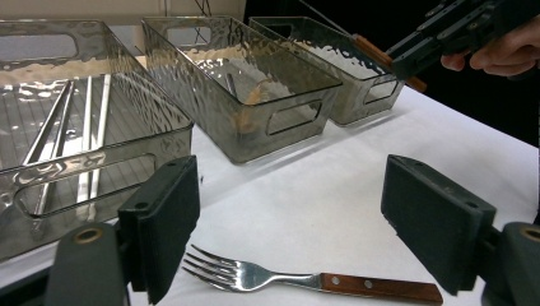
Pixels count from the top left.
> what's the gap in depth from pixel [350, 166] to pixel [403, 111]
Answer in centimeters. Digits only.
15.1
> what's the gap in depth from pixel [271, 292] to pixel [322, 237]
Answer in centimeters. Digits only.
4.6
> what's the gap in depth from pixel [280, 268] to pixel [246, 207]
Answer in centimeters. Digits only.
4.1
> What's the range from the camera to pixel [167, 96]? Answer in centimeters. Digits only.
24.5
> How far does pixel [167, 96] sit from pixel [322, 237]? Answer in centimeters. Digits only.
18.9
